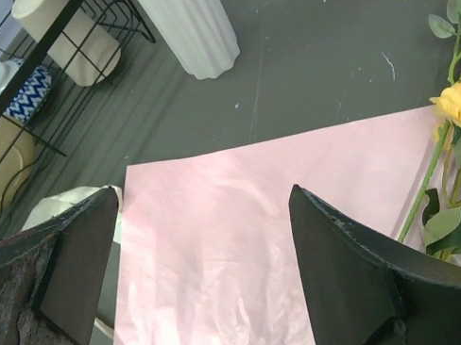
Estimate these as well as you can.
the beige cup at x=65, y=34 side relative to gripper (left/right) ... left
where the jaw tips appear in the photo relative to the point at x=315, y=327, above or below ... above
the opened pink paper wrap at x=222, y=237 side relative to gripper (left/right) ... right
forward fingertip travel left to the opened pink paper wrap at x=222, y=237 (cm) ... 9.7
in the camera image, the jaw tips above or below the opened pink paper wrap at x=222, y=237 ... above
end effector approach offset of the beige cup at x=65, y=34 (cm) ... 30.1
